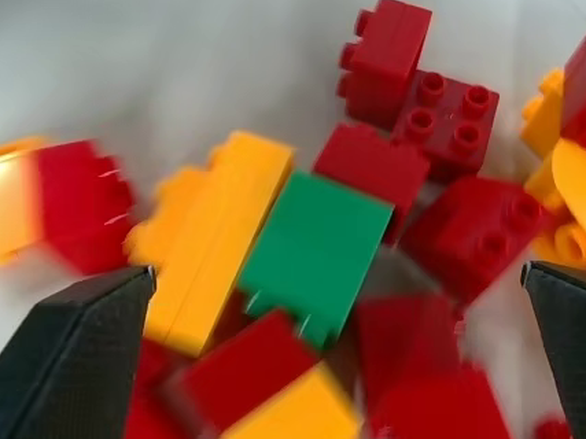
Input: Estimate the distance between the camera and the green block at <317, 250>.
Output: 127 mm or so.
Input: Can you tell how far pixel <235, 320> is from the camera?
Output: About 129 mm from the camera.
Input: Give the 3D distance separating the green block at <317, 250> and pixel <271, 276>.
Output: That's roughly 13 mm.
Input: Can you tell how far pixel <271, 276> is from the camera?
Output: About 124 mm.
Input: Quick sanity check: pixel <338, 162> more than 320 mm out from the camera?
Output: no
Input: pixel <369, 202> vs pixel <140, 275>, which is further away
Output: Pixel <369, 202> is further away.
